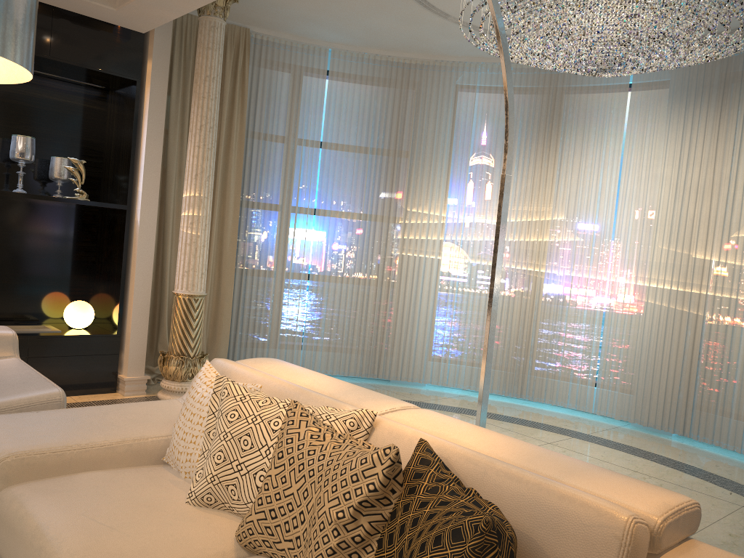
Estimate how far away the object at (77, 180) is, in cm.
461.5
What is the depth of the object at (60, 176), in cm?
476.9
